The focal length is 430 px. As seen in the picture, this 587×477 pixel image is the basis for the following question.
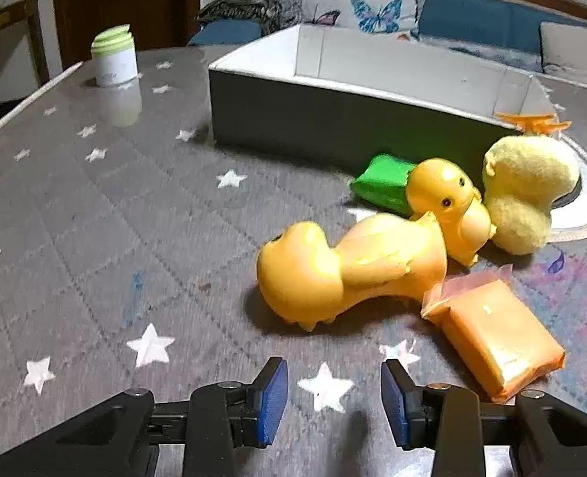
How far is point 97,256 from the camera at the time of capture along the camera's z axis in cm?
25.8

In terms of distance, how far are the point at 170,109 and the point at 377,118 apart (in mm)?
253

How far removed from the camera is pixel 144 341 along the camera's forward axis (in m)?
0.207

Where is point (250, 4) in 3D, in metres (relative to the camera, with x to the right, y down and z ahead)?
(-0.180, -0.887, 1.436)

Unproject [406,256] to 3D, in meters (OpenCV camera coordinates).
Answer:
(0.052, 0.008, 0.193)

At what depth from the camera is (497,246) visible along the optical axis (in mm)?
252

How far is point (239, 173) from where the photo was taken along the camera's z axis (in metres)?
0.333

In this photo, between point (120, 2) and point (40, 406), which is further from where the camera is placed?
point (120, 2)

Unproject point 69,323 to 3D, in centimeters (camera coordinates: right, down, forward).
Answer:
(-12.9, 4.6, 21.5)

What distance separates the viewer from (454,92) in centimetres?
43.2

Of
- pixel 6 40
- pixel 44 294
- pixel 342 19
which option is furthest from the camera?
pixel 6 40

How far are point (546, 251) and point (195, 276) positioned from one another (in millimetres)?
235

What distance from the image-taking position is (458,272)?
0.801ft

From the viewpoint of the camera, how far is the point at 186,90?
1.612ft

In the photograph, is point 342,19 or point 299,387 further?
point 342,19

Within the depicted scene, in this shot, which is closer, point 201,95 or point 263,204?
point 263,204

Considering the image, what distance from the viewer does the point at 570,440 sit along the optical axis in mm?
68

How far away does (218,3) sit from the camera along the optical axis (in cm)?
143.8

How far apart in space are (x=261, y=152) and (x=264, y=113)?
3.8 cm

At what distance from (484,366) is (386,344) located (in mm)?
51

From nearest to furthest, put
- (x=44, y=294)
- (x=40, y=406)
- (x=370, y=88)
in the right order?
(x=40, y=406)
(x=44, y=294)
(x=370, y=88)

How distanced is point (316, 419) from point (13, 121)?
1.774 feet

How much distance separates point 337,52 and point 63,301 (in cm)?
39.0
